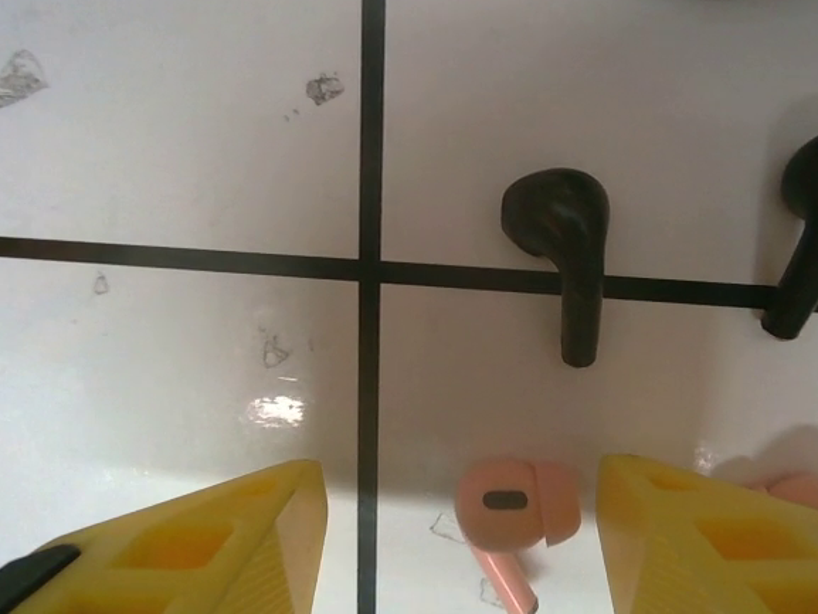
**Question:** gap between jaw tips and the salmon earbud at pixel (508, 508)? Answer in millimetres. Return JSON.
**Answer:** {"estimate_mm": 9}

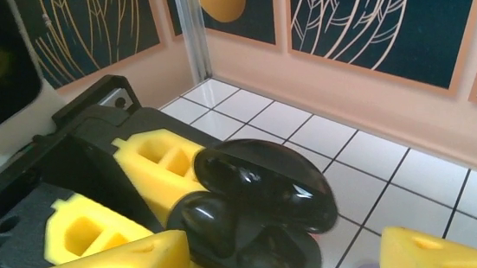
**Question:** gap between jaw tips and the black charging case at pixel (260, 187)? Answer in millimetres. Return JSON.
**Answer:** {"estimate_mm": 18}

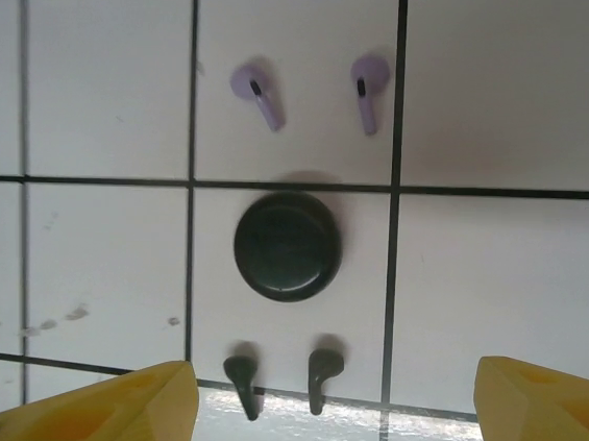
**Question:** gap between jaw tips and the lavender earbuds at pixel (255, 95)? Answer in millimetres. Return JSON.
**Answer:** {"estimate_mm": 137}

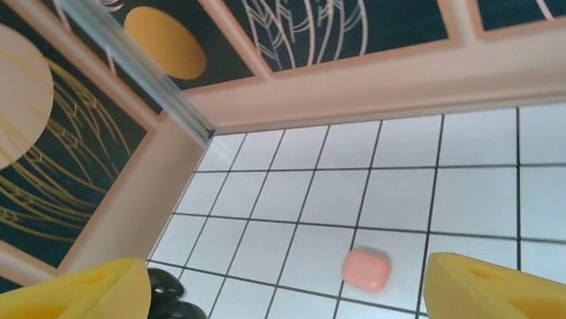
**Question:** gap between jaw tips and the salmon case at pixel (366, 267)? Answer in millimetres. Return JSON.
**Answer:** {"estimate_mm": 436}

